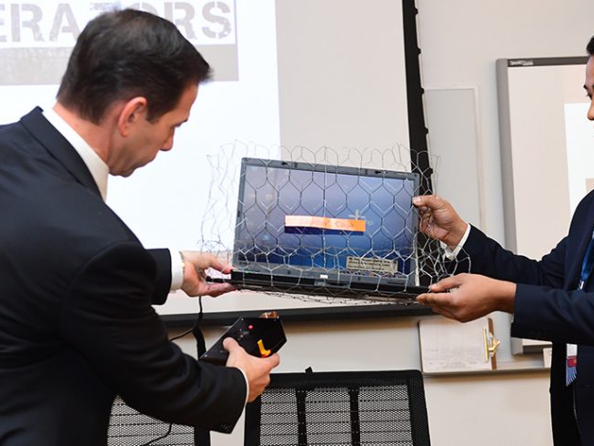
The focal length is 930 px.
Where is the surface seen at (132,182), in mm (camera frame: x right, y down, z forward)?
(-527, -130, 3028)

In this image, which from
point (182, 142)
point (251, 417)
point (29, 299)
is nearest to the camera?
point (29, 299)

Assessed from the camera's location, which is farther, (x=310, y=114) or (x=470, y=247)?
(x=310, y=114)

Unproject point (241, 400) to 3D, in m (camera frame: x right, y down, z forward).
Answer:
(-0.09, 0.29, 1.53)

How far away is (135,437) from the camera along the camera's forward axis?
7.55 feet

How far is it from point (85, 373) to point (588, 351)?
104 centimetres

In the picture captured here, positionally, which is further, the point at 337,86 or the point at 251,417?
the point at 337,86

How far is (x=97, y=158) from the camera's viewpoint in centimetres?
145

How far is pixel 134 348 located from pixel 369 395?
0.95 m

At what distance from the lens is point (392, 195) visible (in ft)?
6.24

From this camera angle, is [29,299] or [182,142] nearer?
[29,299]

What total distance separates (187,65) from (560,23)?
2.16m

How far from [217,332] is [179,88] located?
1.73 m

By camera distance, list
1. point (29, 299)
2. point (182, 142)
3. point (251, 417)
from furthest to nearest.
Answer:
1. point (182, 142)
2. point (251, 417)
3. point (29, 299)

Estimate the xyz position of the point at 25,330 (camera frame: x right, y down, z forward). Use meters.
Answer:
(-0.38, 0.15, 1.34)

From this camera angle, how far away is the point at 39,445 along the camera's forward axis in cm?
135

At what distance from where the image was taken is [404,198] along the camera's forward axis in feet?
6.25

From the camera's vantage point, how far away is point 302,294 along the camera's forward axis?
73.7 inches

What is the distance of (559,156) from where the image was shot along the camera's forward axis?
10.5ft

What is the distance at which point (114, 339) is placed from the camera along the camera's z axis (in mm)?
1343

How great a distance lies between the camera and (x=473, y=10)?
127 inches

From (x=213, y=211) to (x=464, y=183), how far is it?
0.87 meters

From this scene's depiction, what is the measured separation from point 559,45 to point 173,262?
6.42 ft
